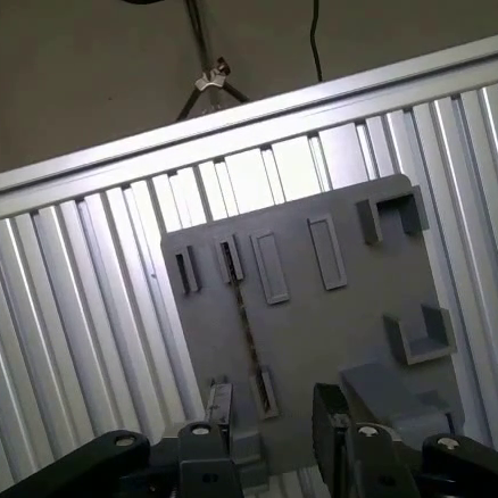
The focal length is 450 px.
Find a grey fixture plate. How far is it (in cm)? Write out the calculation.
Pixel: (324, 283)
Edge pixels: (193, 360), (435, 298)
Size in the image = sqrt((435 - 193)**2 + (360 - 298)**2) = 250 px
Physical size ~ 20.3 cm
Distance = focal length * physical size / size in the image = 450 * 20.3 / 250 = 36.5 cm
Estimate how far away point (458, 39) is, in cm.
107.1
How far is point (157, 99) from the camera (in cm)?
110.4
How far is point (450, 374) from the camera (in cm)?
36.6
